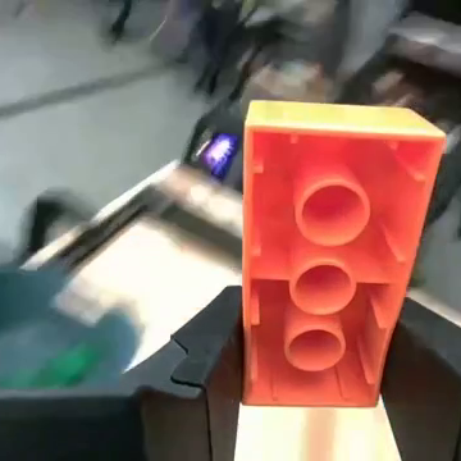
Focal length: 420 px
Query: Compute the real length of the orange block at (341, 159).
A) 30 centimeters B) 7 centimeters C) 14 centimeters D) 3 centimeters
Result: B
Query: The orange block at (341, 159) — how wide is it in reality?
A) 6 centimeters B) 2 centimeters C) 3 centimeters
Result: C
